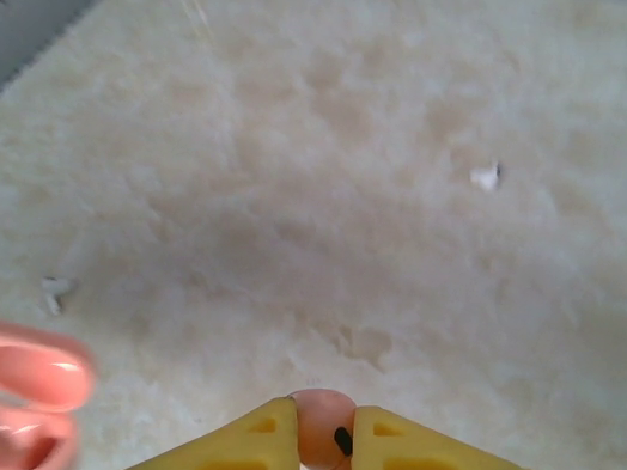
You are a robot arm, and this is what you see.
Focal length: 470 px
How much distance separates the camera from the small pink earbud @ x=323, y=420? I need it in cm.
8.4 cm.
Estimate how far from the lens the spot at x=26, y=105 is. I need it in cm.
53.8 cm.
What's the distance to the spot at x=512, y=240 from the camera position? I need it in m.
0.354 m.
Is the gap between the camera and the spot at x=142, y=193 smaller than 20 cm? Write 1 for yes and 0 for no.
0
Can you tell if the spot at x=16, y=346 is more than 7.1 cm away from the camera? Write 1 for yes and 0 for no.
1
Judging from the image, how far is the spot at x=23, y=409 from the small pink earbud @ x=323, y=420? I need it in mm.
102 mm.
